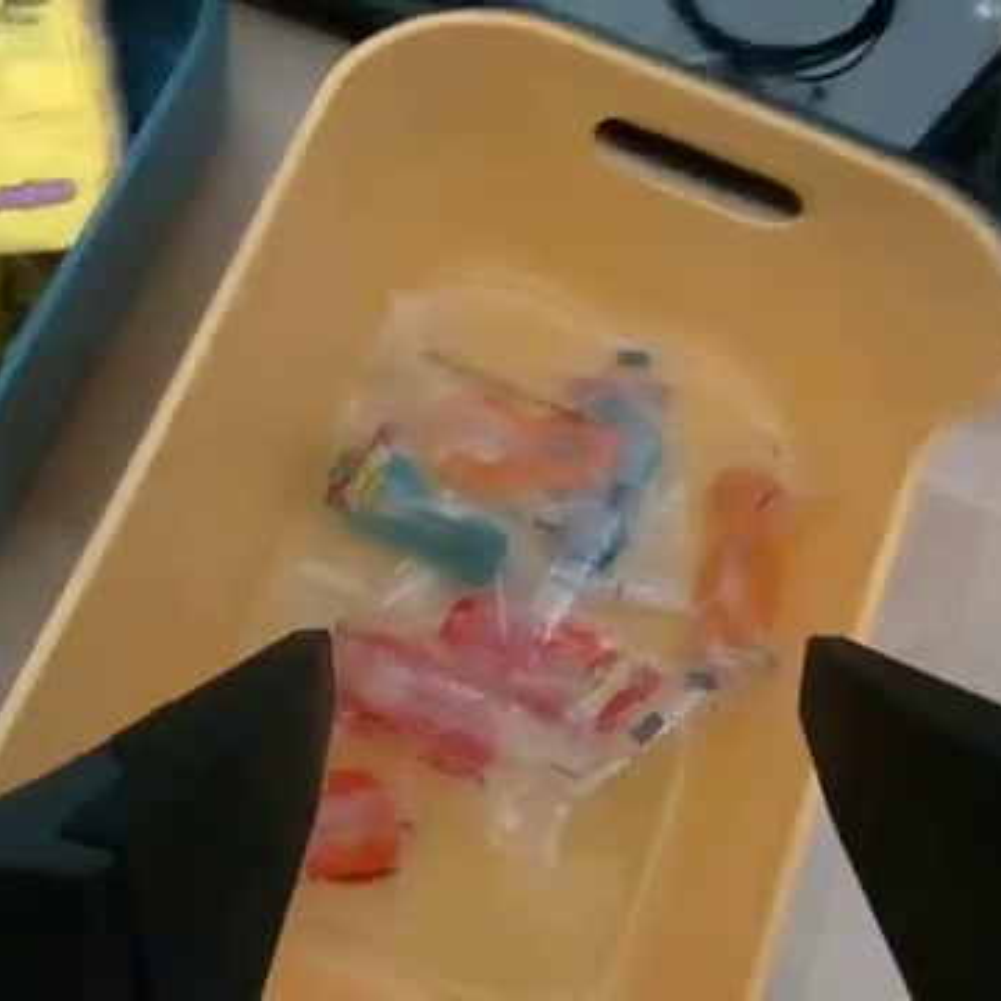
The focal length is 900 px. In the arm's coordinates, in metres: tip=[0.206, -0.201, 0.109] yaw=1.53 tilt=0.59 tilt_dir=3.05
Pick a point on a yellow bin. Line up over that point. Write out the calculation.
Yellow bin: pixel (902, 418)
Where the gripper would land: (517, 690)
Offset right in the picture ≈ 0.080 m
Offset up in the picture ≈ 0.056 m
Picture right, in the arm's axes = (cos(yaw), sin(yaw)) = (cos(1.53), sin(1.53)) = (0.041, 0.999)
Picture up, in the arm's axes = (-sin(yaw), cos(yaw)) = (-0.999, 0.041)
Move = offset right × picture right + offset up × picture up = 0.080 × (0.041, 0.999) + 0.056 × (-0.999, 0.041) = (-0.053, 0.082) m
Target = tip + move = (0.206, -0.201) + (-0.053, 0.082) = (0.153, -0.119) m
Length of the move = √((-0.053)² + 0.082²) = 0.098 m
Lined up before the move (within 0.02 m)? 0.098 ≥ 0.02, so no
